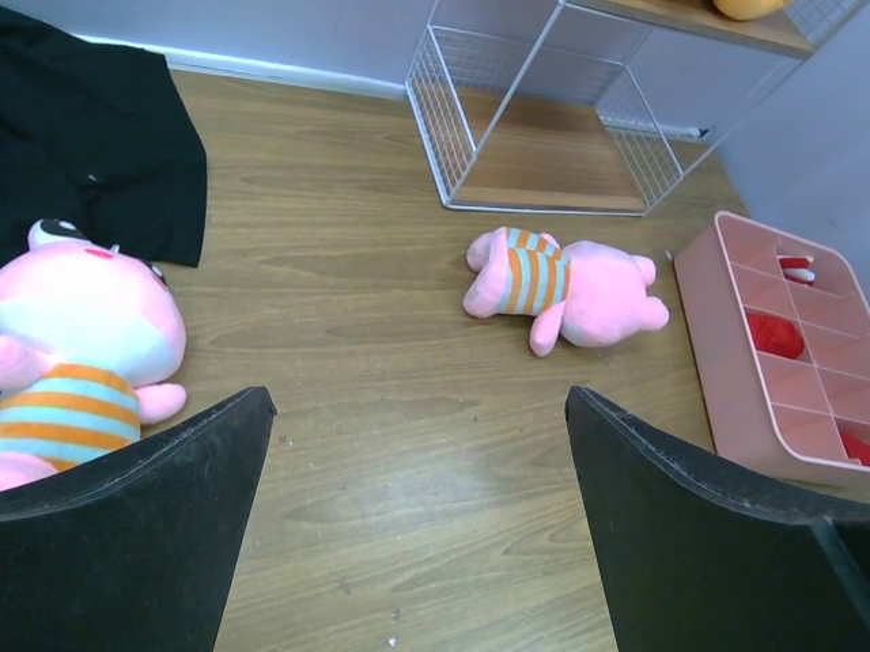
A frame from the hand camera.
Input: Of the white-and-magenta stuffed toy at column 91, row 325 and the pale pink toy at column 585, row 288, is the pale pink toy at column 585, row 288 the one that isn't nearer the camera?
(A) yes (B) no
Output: A
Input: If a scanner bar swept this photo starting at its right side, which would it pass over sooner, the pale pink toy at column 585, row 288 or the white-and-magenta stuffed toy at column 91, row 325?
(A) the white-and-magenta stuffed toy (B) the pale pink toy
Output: B
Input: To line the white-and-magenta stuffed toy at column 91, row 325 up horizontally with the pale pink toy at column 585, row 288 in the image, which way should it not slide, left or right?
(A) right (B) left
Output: B
